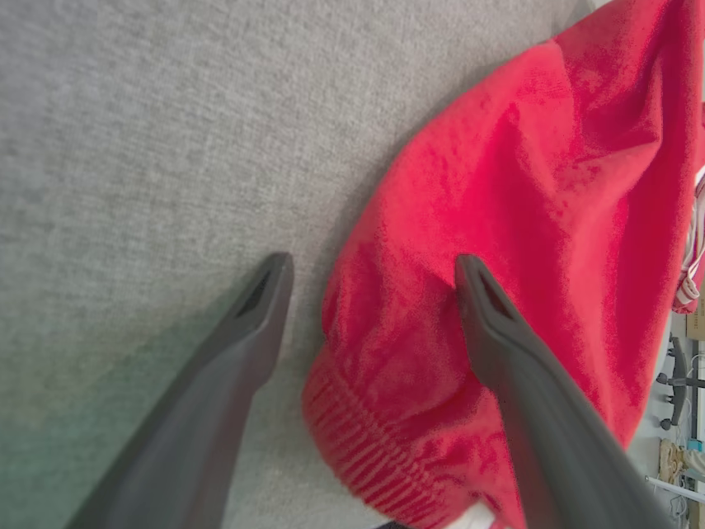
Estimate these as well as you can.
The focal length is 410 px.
Does the office chair near [687, 382] lie beyond 100 cm of the camera? (Y/N) Y
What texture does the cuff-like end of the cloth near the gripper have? It has a ribbed texture with raised parallel lines.
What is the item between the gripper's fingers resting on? It is resting on a grey, fabric-like surface.
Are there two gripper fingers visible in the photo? Yes, there are two.
